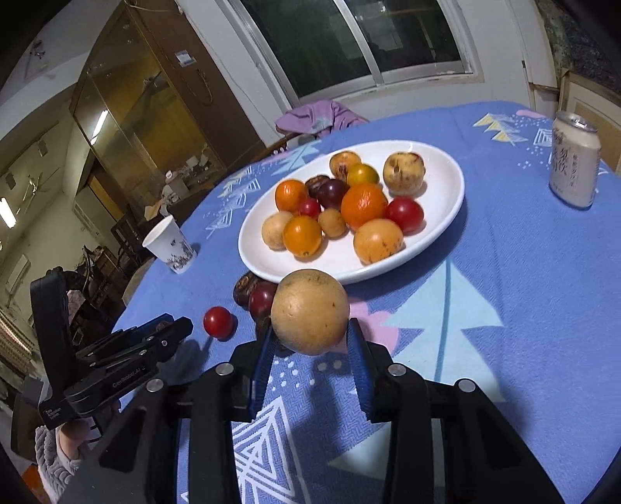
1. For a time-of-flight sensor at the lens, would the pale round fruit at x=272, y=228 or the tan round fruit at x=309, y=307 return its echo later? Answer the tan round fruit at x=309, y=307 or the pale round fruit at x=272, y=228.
The pale round fruit
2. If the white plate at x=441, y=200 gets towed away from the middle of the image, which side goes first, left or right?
Right
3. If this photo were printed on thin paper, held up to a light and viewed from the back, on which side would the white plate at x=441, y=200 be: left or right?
Left
